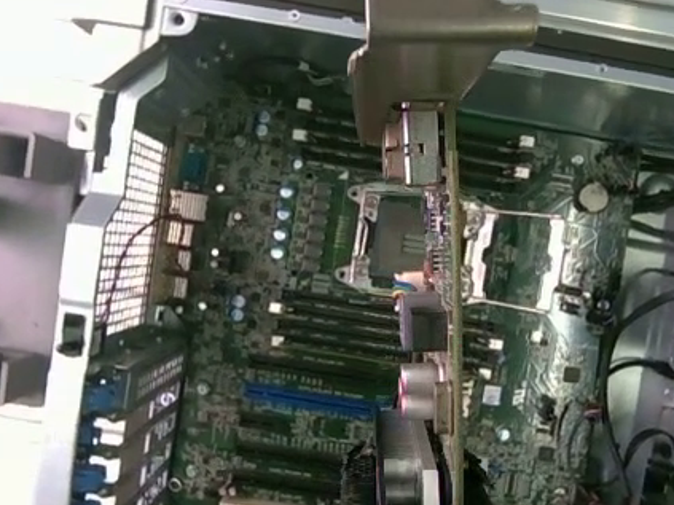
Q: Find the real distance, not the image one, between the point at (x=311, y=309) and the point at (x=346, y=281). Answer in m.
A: 0.031 m
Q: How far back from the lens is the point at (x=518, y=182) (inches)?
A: 16.4 in
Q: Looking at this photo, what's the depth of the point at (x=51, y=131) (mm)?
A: 455 mm
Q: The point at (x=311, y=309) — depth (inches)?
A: 16.8 in
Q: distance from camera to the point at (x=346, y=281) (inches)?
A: 16.8 in
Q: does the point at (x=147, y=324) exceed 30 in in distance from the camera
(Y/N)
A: N
